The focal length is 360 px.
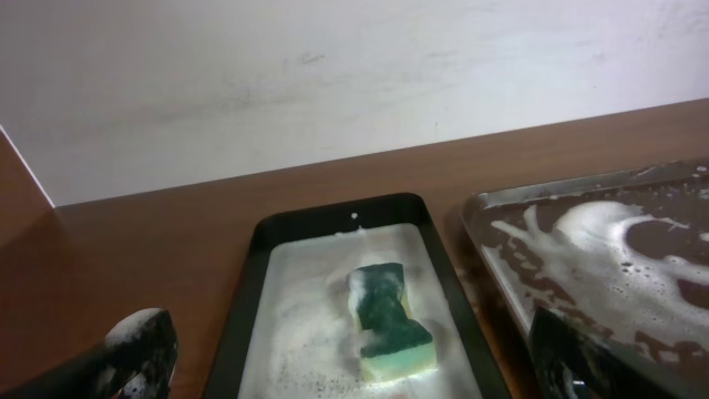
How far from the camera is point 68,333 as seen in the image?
360 mm

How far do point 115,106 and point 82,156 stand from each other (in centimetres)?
11.7

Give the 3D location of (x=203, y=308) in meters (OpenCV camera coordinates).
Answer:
(-0.153, 0.109, 0.360)

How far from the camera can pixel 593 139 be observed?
54.3 centimetres

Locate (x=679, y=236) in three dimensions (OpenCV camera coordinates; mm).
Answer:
(305, 34, 335)

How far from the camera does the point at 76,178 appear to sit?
624 mm

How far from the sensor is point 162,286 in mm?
401

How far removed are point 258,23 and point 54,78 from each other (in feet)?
1.072

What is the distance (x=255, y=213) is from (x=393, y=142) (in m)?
0.262

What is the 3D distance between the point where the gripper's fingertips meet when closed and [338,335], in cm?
22.0

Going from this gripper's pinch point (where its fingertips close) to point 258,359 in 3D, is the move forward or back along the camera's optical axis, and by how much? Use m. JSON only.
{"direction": "forward", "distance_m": 0.196}

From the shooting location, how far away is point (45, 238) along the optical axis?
547mm

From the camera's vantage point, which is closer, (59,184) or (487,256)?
(487,256)

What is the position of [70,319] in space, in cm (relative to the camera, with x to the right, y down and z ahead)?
(-30.2, 12.6, 37.6)

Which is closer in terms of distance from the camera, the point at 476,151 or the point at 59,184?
the point at 476,151

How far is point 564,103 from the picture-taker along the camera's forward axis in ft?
1.964

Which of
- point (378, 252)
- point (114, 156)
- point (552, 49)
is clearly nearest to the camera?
point (378, 252)

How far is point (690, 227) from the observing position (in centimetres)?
34.3

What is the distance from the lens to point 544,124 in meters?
0.615

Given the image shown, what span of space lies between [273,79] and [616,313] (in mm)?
513

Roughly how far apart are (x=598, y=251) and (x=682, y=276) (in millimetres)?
61

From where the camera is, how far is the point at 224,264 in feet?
1.370

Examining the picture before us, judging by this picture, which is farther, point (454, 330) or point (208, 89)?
point (208, 89)

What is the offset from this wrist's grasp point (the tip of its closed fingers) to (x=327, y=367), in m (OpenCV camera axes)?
(-0.021, 0.095, 0.180)

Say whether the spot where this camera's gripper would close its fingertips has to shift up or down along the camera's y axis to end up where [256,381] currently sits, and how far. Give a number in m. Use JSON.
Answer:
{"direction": "down", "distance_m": 0.105}

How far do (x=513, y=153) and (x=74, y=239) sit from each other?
26.36 inches

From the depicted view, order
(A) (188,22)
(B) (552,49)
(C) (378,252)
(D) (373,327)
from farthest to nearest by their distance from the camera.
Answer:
(B) (552,49), (A) (188,22), (C) (378,252), (D) (373,327)
